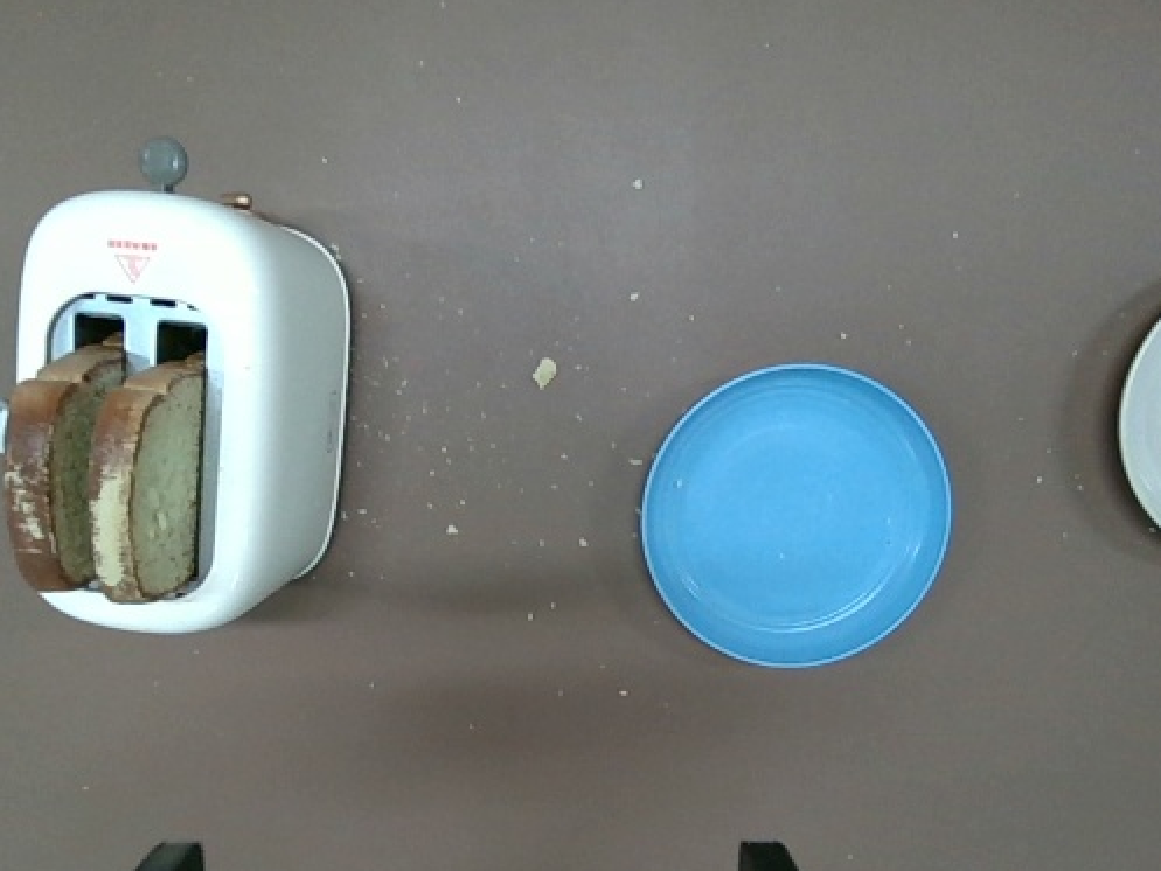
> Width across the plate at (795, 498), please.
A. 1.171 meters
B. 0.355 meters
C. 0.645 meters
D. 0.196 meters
D.
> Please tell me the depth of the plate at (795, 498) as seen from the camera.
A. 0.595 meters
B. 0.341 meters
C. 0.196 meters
A.
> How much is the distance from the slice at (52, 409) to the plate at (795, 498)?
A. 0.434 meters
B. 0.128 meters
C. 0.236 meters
A.
